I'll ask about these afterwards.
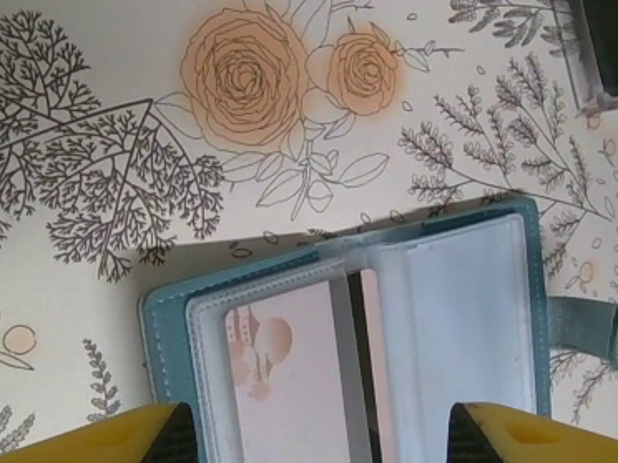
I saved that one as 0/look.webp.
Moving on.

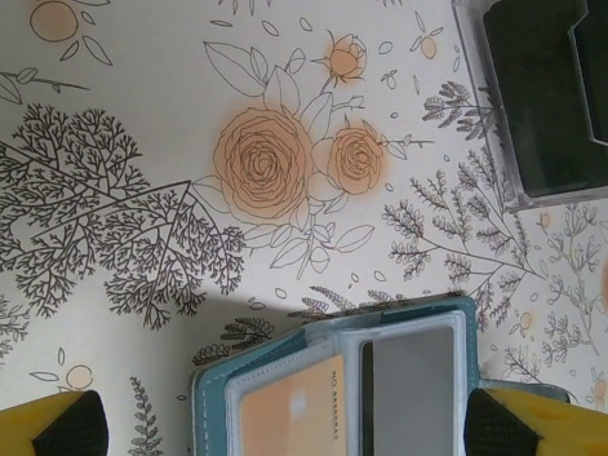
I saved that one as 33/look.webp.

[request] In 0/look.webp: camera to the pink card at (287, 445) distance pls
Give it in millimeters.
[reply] 185 mm
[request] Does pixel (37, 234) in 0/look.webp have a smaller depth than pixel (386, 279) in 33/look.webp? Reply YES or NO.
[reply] YES
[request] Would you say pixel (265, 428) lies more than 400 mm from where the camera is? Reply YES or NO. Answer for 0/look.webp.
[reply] NO
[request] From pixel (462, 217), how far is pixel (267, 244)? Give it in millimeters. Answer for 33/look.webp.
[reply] 105 mm
